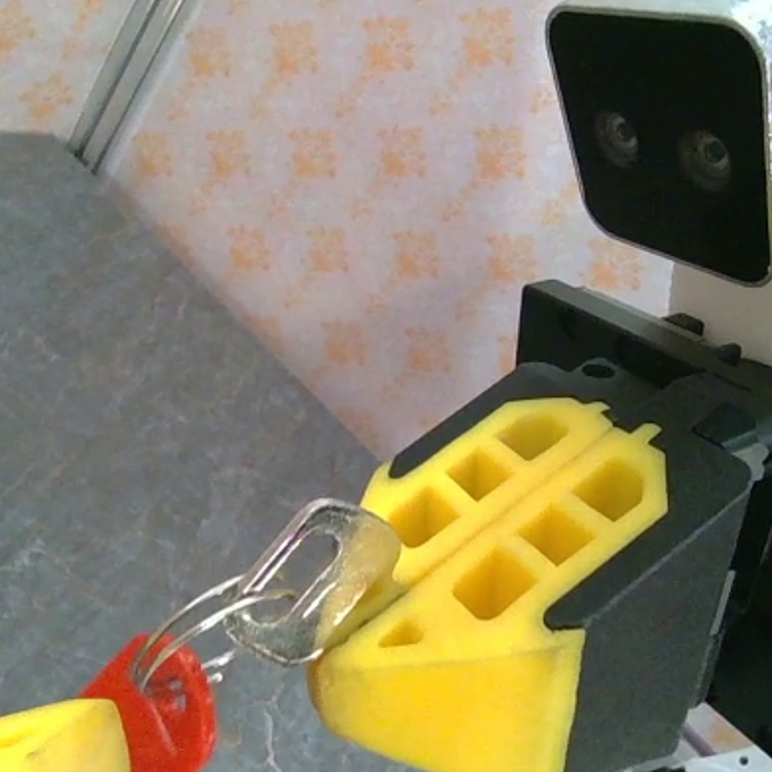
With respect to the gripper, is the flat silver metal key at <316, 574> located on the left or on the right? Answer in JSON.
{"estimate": "left"}
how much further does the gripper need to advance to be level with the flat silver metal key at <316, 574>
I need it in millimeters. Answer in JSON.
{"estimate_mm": 17}
